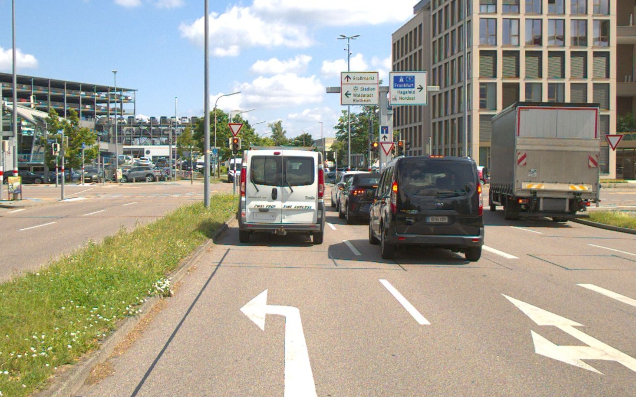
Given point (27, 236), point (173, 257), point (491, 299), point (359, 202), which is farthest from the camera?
point (359, 202)

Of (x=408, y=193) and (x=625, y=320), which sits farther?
(x=408, y=193)

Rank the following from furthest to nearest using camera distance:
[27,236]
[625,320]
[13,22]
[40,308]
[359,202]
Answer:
[13,22]
[359,202]
[27,236]
[625,320]
[40,308]

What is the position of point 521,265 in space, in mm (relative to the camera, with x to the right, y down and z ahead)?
(3536, 1114, 12387)

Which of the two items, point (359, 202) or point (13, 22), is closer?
point (359, 202)

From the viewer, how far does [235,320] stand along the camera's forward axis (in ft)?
24.0

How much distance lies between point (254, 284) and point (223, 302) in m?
1.32

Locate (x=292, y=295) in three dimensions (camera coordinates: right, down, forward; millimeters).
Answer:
(-323, 1179, 8962)

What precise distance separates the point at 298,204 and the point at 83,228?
7292mm

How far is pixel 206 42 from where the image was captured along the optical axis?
22542 mm

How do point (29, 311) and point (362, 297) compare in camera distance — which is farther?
point (362, 297)

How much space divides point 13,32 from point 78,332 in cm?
3579

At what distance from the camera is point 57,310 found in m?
6.60

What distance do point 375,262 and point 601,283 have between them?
3660mm

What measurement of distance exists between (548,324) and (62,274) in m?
5.35

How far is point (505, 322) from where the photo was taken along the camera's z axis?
24.8ft

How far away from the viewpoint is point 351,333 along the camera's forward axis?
22.3ft

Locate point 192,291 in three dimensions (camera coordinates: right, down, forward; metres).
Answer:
(-1.62, 1.14, 9.02)

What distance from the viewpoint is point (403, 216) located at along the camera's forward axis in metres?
12.3

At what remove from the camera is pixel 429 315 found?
25.6 feet

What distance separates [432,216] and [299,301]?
15.3 feet

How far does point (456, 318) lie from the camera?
7644 millimetres

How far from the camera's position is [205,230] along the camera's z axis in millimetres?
16064
